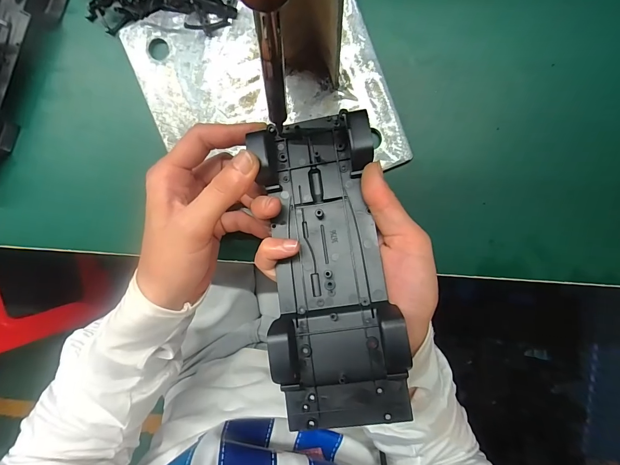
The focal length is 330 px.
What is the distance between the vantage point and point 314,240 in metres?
0.216

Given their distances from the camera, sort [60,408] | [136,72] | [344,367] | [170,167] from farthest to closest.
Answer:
[136,72] → [60,408] → [170,167] → [344,367]

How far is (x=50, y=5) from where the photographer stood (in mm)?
290

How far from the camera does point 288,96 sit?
0.281m

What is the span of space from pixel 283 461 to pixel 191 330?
226 millimetres

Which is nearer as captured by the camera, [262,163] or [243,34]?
[262,163]

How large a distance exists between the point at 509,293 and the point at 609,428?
1.267ft

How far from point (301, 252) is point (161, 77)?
20.6 centimetres

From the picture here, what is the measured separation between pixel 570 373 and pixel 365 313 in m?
1.080

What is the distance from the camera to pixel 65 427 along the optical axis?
0.269m

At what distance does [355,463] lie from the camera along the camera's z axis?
321 mm

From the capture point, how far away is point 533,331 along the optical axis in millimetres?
988

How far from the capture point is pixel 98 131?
0.300 m

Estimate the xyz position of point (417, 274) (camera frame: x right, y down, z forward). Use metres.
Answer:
(0.063, 0.025, 0.195)

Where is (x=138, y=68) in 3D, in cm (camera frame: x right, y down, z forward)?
(-15.0, -14.4, 28.9)

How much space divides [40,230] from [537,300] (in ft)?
3.934

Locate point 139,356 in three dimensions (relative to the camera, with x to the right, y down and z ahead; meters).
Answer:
(-0.127, 0.092, 0.246)

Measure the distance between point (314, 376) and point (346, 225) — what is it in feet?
0.310

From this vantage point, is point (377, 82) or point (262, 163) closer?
point (262, 163)

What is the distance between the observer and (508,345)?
3.286 feet

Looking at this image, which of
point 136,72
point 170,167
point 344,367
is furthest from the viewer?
point 136,72

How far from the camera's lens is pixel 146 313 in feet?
0.725
